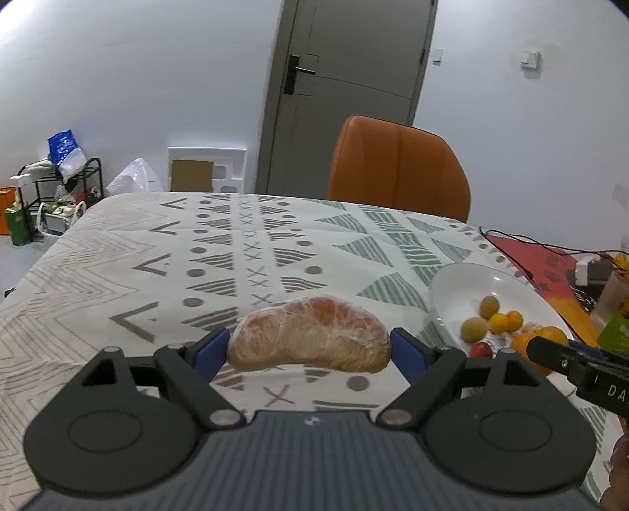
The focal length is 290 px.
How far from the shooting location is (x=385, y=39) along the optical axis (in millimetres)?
1312

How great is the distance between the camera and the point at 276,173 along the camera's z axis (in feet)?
5.526

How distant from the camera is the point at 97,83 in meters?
1.120

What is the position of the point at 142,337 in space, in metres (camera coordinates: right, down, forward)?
(-0.138, 0.061, 0.204)

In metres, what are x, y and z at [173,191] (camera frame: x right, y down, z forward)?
(-0.810, -0.414, 1.545)

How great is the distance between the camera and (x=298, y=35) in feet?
4.089

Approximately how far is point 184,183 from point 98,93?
0.843 metres

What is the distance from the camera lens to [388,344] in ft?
0.437

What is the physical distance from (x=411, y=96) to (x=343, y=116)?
475mm

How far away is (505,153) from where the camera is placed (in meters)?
0.955

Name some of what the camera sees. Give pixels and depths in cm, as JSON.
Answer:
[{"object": "bench", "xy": [118, 256], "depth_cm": 28.5}, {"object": "plate", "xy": [464, 279], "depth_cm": 32.0}]

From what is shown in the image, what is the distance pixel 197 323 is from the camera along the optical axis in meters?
0.229

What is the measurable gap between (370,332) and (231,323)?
0.143m

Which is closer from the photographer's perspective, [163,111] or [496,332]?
[496,332]

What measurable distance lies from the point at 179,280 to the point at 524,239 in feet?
2.659

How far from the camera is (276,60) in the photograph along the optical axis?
1313mm

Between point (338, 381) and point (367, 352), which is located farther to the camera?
point (338, 381)
